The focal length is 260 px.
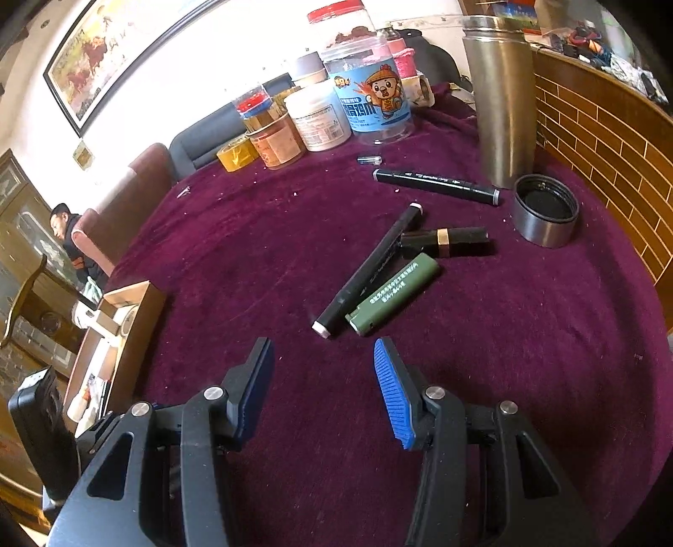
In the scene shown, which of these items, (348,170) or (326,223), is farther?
(348,170)

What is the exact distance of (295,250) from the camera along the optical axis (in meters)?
0.271

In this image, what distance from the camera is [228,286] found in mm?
280

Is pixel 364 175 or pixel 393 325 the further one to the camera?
pixel 364 175

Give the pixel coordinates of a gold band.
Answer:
[446,242]

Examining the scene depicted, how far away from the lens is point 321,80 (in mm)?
397

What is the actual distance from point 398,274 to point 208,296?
21.6 cm

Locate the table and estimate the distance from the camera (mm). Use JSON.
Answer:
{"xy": [266, 245], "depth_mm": 297}

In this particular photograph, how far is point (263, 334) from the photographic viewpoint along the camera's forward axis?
0.219 m

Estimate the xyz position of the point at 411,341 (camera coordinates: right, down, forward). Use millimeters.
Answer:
(60, 44, 166)

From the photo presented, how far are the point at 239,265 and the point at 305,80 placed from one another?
377 mm

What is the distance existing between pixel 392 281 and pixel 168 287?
319 mm

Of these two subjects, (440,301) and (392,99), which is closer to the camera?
(440,301)

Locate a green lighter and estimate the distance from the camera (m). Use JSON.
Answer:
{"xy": [393, 295], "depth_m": 0.178}

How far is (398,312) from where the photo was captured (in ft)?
0.601

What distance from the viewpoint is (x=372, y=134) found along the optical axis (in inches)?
13.14

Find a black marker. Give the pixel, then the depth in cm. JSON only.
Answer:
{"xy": [370, 269], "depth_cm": 20.1}

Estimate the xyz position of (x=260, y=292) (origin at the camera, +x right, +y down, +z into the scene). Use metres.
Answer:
(-0.061, 0.016, 0.253)

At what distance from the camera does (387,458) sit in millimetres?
125

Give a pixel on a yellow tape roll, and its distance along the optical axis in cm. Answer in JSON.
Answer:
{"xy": [238, 156], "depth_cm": 50.3}

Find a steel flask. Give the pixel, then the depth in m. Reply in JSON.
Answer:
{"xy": [501, 105], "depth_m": 0.149}

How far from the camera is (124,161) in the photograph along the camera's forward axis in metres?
1.594

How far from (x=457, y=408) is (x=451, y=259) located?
149mm
